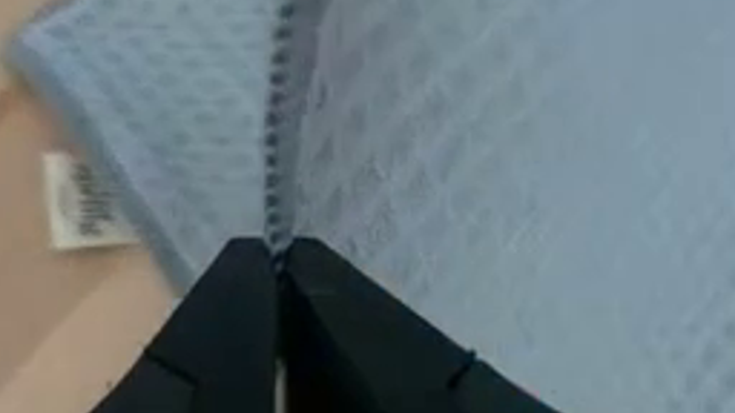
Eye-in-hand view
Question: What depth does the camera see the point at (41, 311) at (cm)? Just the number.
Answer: 21.1

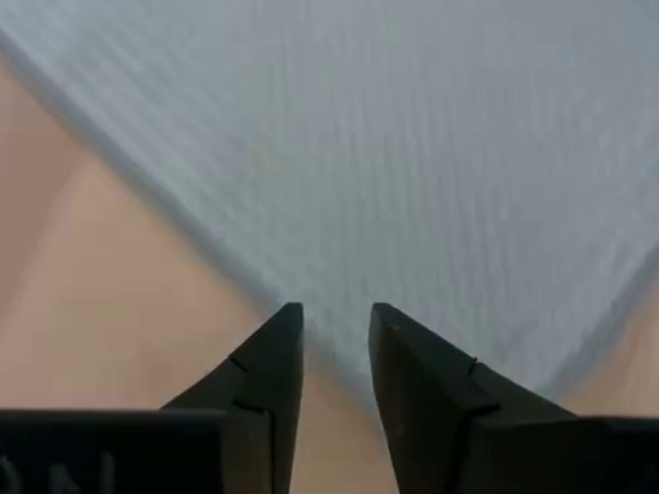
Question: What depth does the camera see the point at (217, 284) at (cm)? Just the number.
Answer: 14.0

